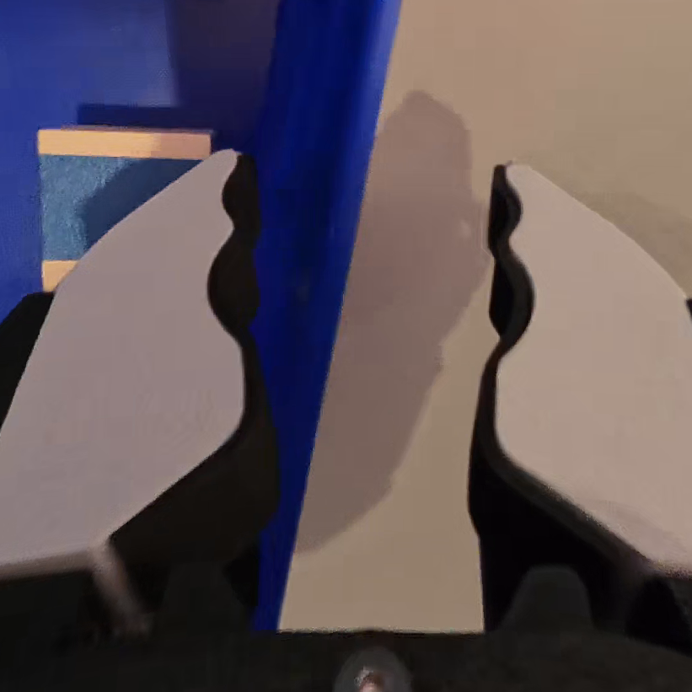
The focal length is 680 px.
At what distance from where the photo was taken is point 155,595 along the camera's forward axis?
72mm

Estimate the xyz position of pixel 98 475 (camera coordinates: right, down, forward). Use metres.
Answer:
(-0.024, 0.012, 0.072)

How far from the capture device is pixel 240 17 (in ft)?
0.604

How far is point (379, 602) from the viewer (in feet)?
0.858

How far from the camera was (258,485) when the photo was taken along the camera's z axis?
0.255ft

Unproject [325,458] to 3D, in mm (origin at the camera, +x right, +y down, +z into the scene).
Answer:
(-6, 35, 240)

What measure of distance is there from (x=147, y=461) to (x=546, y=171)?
0.181m

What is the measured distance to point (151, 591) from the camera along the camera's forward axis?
71mm

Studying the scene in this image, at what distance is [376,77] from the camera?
0.107 metres

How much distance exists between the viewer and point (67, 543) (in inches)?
2.65

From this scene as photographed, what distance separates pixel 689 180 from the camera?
22.4 centimetres

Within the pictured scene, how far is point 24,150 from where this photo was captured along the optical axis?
0.622 feet

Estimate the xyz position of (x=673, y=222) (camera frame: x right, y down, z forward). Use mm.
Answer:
(115, -44, 227)
